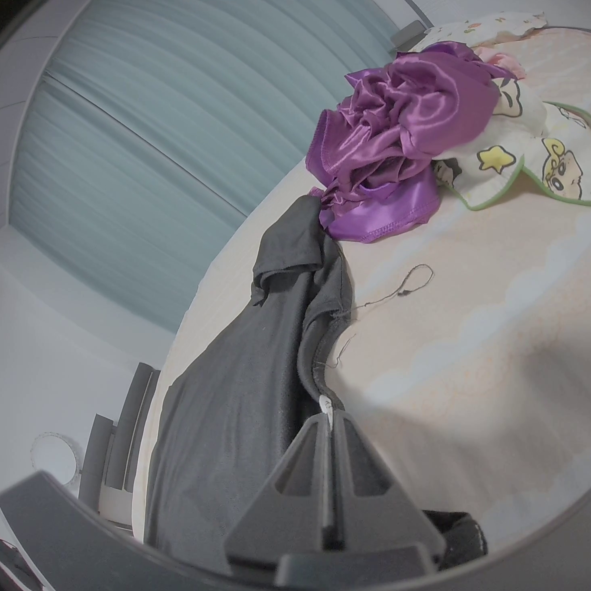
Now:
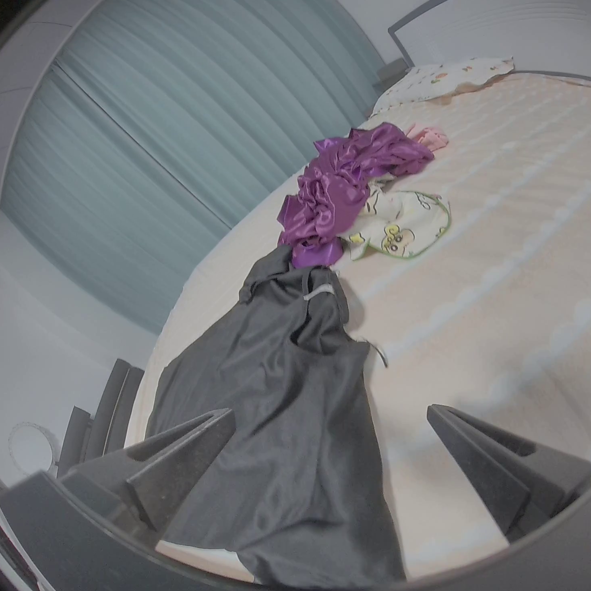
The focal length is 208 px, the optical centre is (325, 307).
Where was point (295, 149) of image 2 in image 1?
[309, 122]
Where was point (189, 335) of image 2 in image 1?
[196, 344]
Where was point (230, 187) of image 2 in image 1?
[241, 173]
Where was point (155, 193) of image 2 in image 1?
[162, 188]
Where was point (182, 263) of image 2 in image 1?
[198, 259]
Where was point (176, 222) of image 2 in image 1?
[188, 216]
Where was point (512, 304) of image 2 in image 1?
out of view
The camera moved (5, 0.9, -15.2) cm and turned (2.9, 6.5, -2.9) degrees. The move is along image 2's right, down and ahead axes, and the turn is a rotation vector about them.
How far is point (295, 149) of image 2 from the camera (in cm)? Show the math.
Match in image 1: (309, 122)
Lens distortion: too large to triangulate
Estimated depth ≈ 125.9 cm
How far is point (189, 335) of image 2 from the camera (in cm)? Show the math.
Match in image 1: (196, 344)
Lens distortion: too large to triangulate
Estimated depth ≈ 54.0 cm
